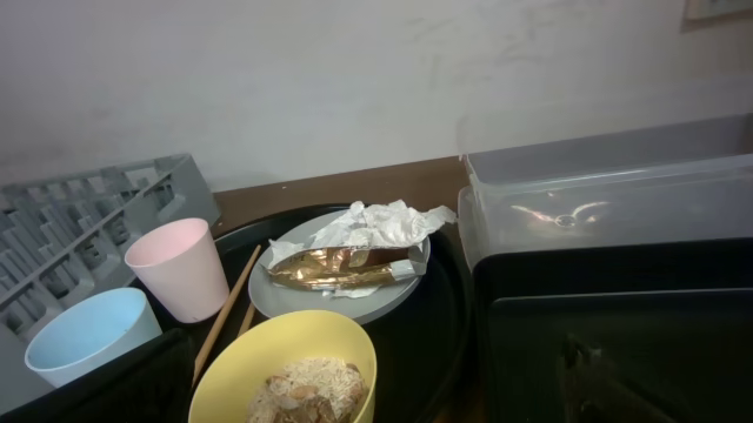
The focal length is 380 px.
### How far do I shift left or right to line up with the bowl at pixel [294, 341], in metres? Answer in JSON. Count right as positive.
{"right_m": -0.061}

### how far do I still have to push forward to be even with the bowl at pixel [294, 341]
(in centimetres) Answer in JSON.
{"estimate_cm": 15.2}

